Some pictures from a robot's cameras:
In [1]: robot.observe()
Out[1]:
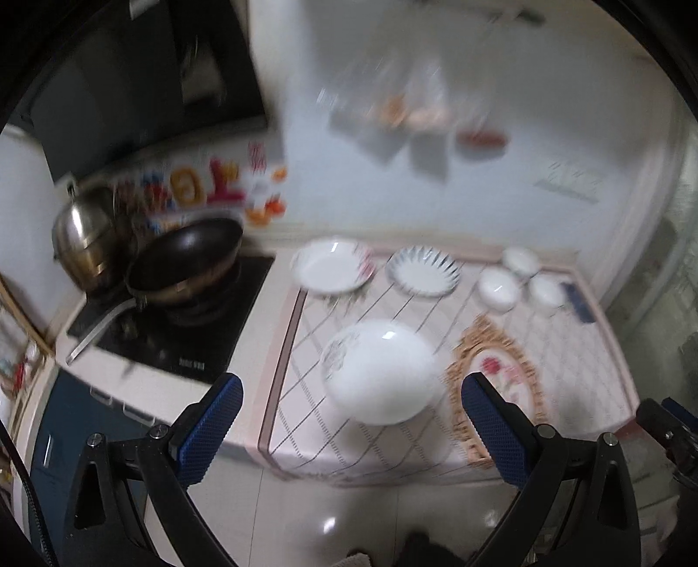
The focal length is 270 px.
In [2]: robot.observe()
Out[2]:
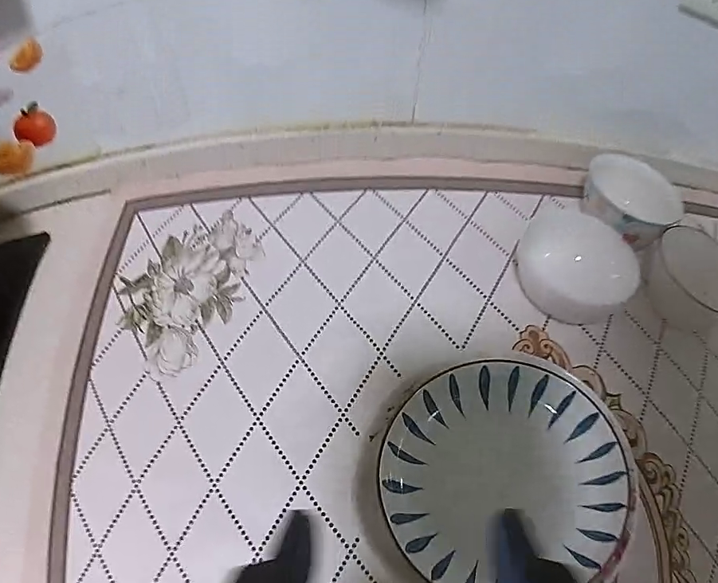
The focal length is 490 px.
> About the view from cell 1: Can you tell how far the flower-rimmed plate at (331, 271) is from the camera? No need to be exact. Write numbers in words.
sixty-seven centimetres
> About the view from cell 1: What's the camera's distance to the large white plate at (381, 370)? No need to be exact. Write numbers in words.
forty-eight centimetres
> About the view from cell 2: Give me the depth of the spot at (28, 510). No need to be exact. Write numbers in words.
thirty-two centimetres
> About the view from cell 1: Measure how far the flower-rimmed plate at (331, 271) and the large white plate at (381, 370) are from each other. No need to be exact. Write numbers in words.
thirty centimetres
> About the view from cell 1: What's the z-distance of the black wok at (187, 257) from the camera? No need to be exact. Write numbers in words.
sixty-one centimetres
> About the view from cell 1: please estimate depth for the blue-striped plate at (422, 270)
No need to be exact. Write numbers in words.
sixty-seven centimetres
